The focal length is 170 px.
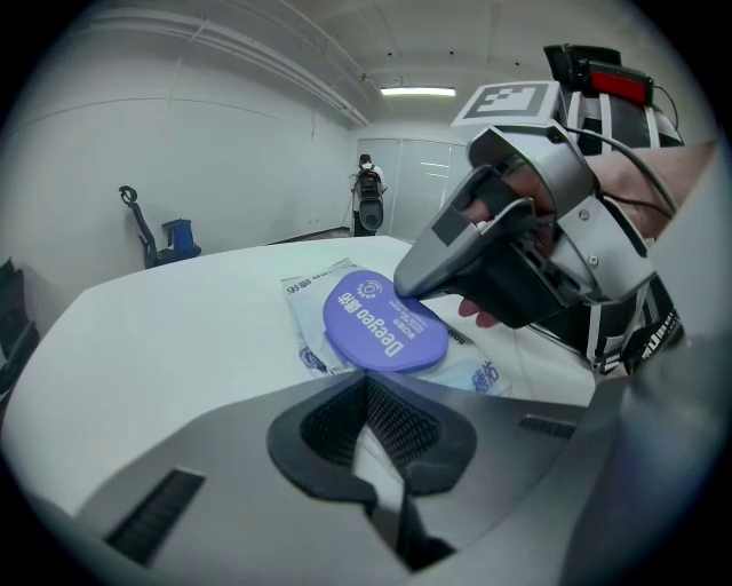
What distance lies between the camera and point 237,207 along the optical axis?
1871 millimetres

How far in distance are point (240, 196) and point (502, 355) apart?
2.834m

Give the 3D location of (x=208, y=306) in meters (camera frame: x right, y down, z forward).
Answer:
(-0.202, 0.020, 0.178)

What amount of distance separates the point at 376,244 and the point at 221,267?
1.282ft

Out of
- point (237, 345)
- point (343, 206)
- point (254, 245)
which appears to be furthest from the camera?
point (343, 206)

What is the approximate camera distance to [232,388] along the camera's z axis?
0.106 metres

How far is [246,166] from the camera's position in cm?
174.6

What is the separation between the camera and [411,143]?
3.020 meters

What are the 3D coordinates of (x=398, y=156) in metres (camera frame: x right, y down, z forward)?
(0.756, -3.000, 3.238)

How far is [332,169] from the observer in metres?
3.278

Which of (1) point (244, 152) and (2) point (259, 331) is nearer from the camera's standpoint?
(2) point (259, 331)

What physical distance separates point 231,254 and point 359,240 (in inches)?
13.46

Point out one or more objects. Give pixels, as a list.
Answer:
- lid [379, 324]

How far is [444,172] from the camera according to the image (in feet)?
9.966

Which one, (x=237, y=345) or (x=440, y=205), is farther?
(x=440, y=205)

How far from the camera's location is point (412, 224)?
3778mm

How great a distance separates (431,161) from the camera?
3041mm

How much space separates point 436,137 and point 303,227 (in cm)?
338.4
